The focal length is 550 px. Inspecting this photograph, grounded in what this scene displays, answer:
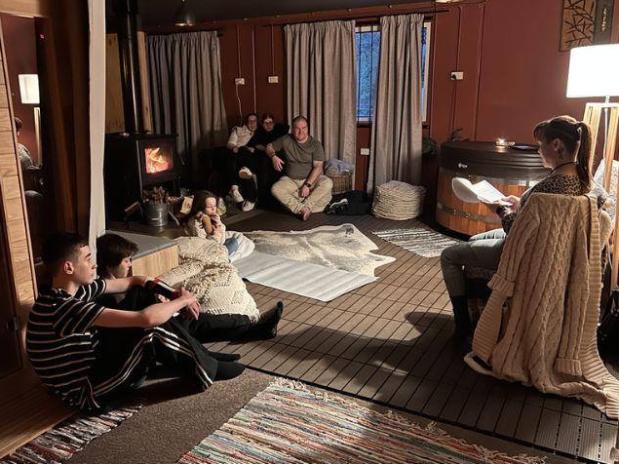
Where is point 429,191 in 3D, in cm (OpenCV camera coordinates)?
(131, -45, 613)

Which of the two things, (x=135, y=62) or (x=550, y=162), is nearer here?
(x=550, y=162)

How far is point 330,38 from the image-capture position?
617cm

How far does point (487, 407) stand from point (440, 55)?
4.39 m

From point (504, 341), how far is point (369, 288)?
129 centimetres

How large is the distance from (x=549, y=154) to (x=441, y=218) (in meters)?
2.69

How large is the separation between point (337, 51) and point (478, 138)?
5.99 feet

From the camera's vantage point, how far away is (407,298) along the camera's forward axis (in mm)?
3408

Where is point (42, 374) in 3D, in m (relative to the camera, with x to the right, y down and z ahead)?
(-1.01, 0.54, 2.07)

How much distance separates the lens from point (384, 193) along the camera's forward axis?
5.52 m

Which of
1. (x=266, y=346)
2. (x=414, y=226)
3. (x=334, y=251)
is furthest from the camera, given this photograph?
(x=414, y=226)

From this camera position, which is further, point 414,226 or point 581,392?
point 414,226

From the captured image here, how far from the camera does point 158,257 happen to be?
326 centimetres

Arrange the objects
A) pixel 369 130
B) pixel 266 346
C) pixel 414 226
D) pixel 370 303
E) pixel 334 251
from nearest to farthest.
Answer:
pixel 266 346 → pixel 370 303 → pixel 334 251 → pixel 414 226 → pixel 369 130

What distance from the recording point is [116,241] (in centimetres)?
238

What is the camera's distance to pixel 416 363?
8.54ft

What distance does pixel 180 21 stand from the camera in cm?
543

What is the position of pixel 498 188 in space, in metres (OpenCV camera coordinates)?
(1.49, -0.34, 4.41)

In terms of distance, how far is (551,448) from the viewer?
198 centimetres

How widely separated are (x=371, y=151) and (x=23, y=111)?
14.6 ft

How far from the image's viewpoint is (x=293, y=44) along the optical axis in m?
6.39

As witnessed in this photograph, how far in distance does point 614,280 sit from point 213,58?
5.51 metres

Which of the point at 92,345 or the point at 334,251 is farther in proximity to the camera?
the point at 334,251
